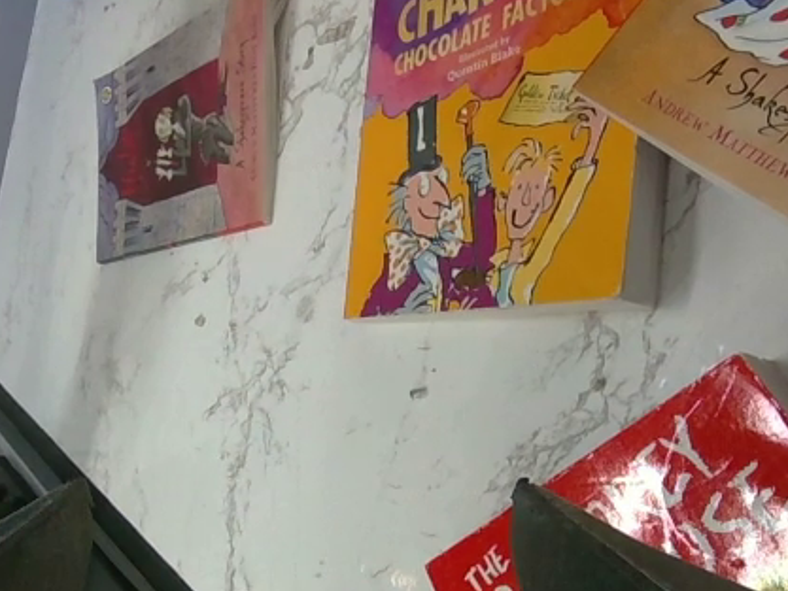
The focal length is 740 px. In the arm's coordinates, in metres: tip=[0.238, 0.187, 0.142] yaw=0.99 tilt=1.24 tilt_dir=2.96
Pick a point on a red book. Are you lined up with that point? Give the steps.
Red book: at (717, 478)
Going straight down, the gripper lands at: (608, 515)
Error right in the image ≈ 0.042 m
Error up in the image ≈ 0.007 m
Image right, in the arm's axes = (cos(yaw), sin(yaw)) = (cos(0.99), sin(0.99)) = (0.549, 0.836)
Image up, in the arm's axes = (-sin(yaw), cos(yaw)) = (-0.836, 0.549)
Move = error right × image right + error up × image up = 0.042 × (0.549, 0.836) + 0.007 × (-0.836, 0.549) = (0.017, 0.039) m
New position = tip + move = (0.238, 0.187) + (0.017, 0.039) = (0.255, 0.226) m
Distance to move = √(0.017² + 0.039²) = 0.043 m
Lined up (within 0.02 m)? 0.043 ≥ 0.02, so no
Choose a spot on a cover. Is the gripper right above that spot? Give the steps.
Cover: at (494, 180)
Going straight down, the gripper lands at: (608, 515)
Error right in the image ≈ -0.019 m
Error up in the image ≈ 0.114 m
Image right, in the arm's axes = (cos(yaw), sin(yaw)) = (cos(0.99), sin(0.99)) = (0.549, 0.836)
Image up, in the arm's axes = (-sin(yaw), cos(yaw)) = (-0.836, 0.549)
Move = error right × image right + error up × image up = -0.019 × (0.549, 0.836) + 0.114 × (-0.836, 0.549) = (-0.106, 0.047) m
New position = tip + move = (0.238, 0.187) + (-0.106, 0.047) = (0.132, 0.234) m
Distance to move = √((-0.106)² + 0.047²) = 0.116 m
Lined up (within 0.02 m)? 0.116 ≥ 0.02, so no
